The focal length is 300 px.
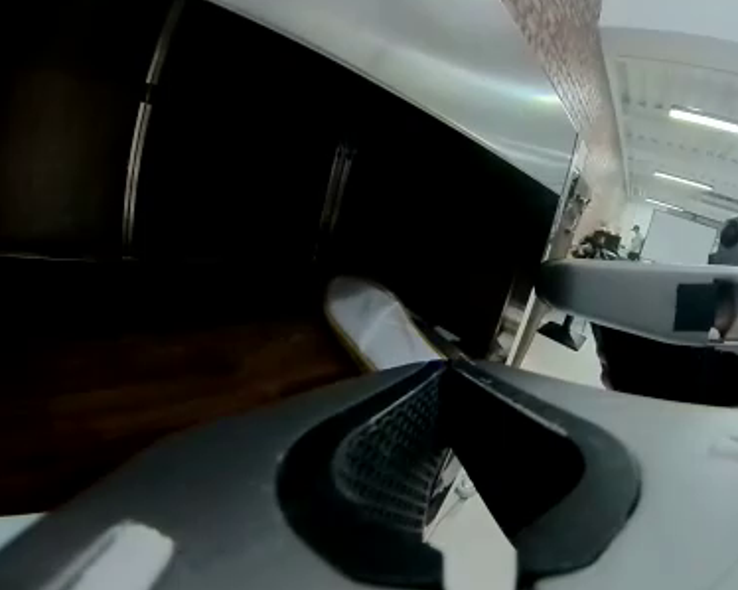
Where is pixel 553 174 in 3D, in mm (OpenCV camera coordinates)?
(176, -112, 233)

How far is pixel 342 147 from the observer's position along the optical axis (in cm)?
55.1

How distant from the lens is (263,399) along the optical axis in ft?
0.878

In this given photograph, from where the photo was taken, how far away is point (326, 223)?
62.7cm

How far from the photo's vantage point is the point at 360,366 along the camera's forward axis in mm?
305

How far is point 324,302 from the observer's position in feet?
1.285

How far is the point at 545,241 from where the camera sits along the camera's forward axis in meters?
0.297

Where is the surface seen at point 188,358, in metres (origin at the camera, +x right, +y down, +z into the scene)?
(-0.181, 0.068, 0.298)

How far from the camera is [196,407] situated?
242 millimetres

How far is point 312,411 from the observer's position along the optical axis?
0.080 metres

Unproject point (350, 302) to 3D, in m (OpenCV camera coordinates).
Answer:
(-0.023, 0.010, 0.375)

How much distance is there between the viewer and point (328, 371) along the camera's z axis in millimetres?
314
